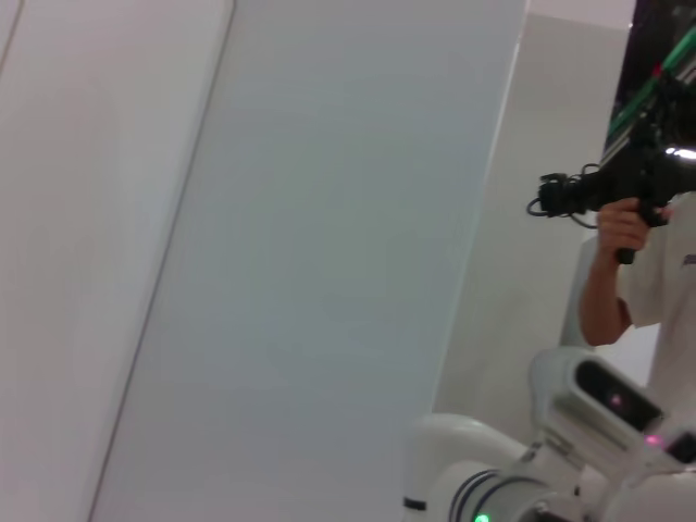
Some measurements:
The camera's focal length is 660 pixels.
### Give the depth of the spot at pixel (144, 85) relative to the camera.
Maybe 73.1 cm.

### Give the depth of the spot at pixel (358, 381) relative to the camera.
Maybe 84.4 cm.

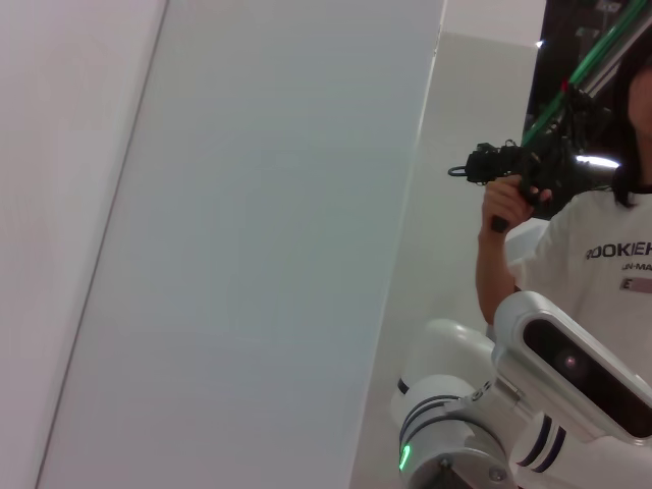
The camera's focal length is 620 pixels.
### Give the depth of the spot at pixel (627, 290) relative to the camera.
Maybe 105.1 cm.

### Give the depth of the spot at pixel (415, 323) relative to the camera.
Maybe 184.4 cm.

